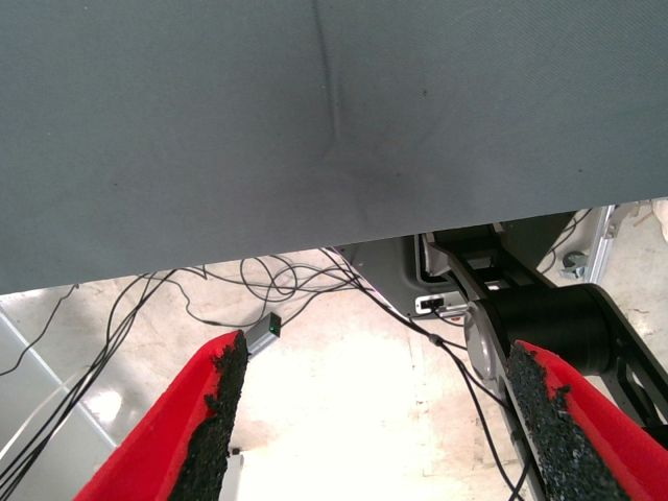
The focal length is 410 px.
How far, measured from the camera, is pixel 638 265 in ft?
4.60

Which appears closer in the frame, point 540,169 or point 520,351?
point 520,351

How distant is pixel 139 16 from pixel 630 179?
281mm

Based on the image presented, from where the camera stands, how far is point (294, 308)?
4.742 ft

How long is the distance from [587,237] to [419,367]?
31.11 inches

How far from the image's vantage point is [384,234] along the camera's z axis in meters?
0.26

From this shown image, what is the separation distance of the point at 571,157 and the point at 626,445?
0.686ft

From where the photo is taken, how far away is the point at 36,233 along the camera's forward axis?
0.24 metres

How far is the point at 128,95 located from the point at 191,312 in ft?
4.42

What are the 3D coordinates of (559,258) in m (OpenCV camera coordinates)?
(0.733, 0.012, 1.354)

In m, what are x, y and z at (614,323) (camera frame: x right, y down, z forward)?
(0.338, 0.085, 0.498)

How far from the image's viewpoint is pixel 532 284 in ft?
2.00

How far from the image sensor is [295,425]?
6.068 feet

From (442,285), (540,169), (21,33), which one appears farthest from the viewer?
(442,285)

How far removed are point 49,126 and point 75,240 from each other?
0.07m

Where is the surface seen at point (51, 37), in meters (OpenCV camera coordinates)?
(-0.132, -0.099, 0.184)

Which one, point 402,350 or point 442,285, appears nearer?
point 442,285

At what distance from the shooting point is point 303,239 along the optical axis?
0.25 metres

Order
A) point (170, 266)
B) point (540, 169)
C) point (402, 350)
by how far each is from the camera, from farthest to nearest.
point (402, 350) → point (170, 266) → point (540, 169)

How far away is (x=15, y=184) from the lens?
22.2cm

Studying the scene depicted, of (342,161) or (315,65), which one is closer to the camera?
(315,65)

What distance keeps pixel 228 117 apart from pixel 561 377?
18.9 cm

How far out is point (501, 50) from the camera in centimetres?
19.8
